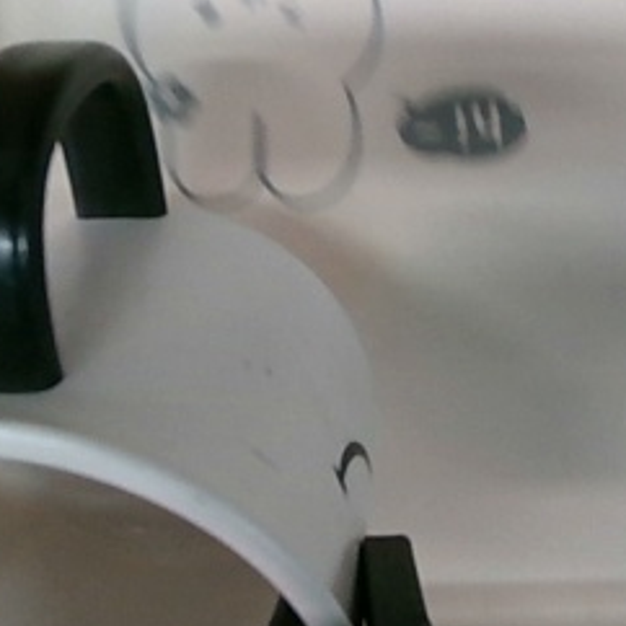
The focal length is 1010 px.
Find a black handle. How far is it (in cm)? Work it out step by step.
Pixel: (40, 94)
Edges: (36, 42), (36, 389)
Size in pixels = 389 - 42 = 347 px
Actual size ≈ 4.1 cm
Distance = focal length * actual size / size in pixels = 1010 * 4.1 / 347 = 11.9 cm
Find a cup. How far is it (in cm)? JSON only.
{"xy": [109, 443], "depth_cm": 10.7}
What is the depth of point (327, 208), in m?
0.226
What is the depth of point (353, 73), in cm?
21.7
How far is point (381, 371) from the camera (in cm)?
24.0
